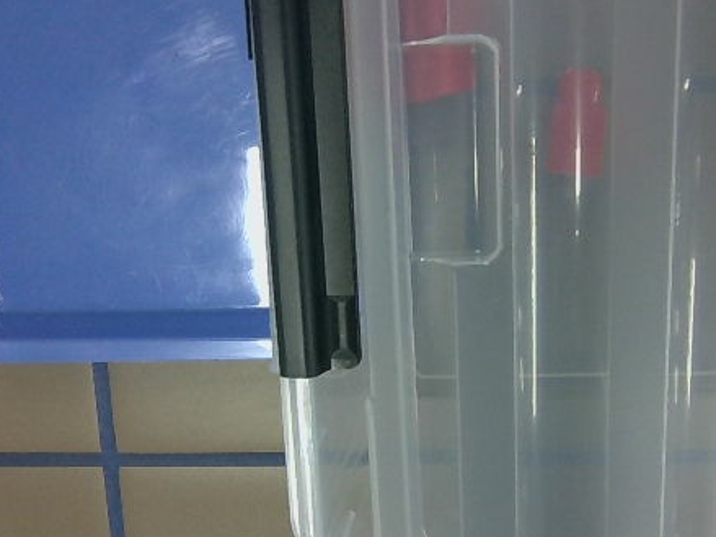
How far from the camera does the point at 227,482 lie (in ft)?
1.67

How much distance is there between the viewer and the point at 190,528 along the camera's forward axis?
520 mm

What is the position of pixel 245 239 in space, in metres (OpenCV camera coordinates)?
(-0.069, -0.018, 0.473)

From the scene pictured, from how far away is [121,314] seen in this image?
1.599ft

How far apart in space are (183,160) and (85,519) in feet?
0.84

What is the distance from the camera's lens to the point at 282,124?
281mm

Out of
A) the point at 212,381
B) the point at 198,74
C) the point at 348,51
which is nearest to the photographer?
the point at 348,51

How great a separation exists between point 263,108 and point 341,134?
3.0 cm

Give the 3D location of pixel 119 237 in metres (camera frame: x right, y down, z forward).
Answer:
(-0.145, -0.019, 0.480)

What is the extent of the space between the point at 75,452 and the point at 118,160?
7.74 inches

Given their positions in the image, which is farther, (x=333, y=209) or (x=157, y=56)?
(x=157, y=56)

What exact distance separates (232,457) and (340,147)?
0.29 metres

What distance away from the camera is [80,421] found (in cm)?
51.0

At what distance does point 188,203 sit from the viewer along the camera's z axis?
1.548 feet

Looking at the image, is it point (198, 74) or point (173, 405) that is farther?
point (173, 405)

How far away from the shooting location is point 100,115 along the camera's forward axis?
0.47 meters

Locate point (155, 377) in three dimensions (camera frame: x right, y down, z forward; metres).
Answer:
(-0.129, 0.070, 0.499)

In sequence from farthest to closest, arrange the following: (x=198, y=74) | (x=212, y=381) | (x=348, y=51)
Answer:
(x=212, y=381) → (x=198, y=74) → (x=348, y=51)

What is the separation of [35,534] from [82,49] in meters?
0.32

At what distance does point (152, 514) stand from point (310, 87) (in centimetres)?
35.4

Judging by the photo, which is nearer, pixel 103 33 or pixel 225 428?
pixel 103 33

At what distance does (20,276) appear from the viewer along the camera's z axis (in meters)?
0.49

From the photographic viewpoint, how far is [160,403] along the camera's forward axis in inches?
19.77
